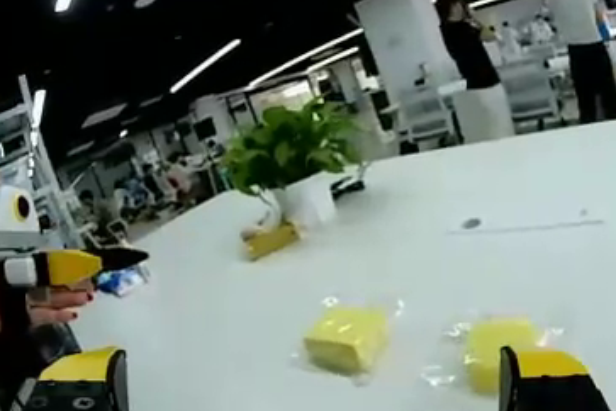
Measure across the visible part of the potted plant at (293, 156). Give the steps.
Real size ~ 30.1 cm
Opposite edges: (270, 203), (321, 100)
Size in the image = sqrt((321 - 270)**2 + (203 - 100)**2) = 115 px
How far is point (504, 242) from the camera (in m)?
0.509
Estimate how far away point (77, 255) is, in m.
0.254
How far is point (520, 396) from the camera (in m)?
0.074
